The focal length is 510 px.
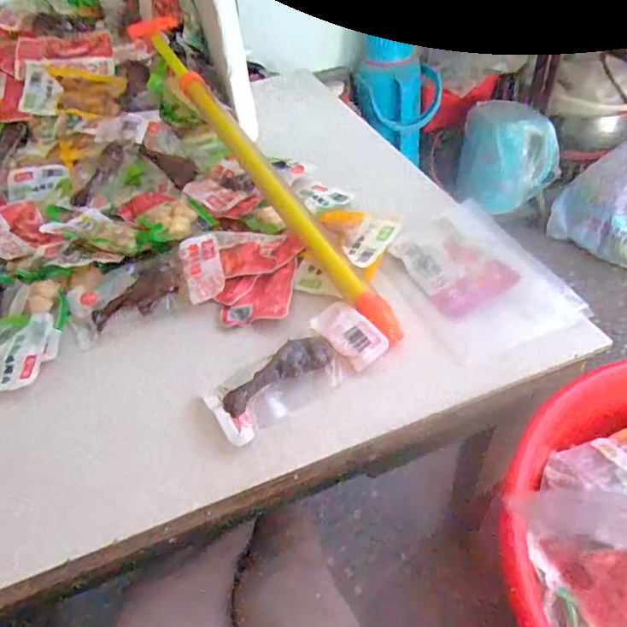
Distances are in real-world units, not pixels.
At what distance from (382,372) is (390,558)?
0.46m

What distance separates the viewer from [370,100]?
1.11 meters

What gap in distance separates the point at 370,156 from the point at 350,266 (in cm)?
26.5

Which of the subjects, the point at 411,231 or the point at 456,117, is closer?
the point at 411,231

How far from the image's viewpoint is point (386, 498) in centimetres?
82.2

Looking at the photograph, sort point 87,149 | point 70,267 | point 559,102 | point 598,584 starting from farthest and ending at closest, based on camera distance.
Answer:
point 559,102 → point 87,149 → point 70,267 → point 598,584

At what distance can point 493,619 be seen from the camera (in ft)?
2.33

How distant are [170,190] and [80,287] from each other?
21.4 centimetres

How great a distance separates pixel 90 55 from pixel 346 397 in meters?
0.64

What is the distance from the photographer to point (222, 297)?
523 mm

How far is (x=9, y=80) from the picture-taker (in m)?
0.70

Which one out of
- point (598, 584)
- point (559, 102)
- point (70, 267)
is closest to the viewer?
point (598, 584)

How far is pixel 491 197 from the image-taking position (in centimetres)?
117.7

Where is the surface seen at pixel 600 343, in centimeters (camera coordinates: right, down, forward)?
(25.7, 2.7, 45.4)

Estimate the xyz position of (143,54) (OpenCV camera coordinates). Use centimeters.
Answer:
(-23.8, -36.2, 70.7)

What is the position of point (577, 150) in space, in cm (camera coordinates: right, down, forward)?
(62.5, -38.5, 119.8)

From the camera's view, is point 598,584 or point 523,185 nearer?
point 598,584

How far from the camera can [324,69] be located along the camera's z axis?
1.08 meters

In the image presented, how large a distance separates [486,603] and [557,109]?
3.348 ft

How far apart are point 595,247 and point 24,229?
3.739 ft

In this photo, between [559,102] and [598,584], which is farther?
[559,102]

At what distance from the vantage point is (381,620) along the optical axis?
2.422ft

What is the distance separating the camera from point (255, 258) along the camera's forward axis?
1.762 feet
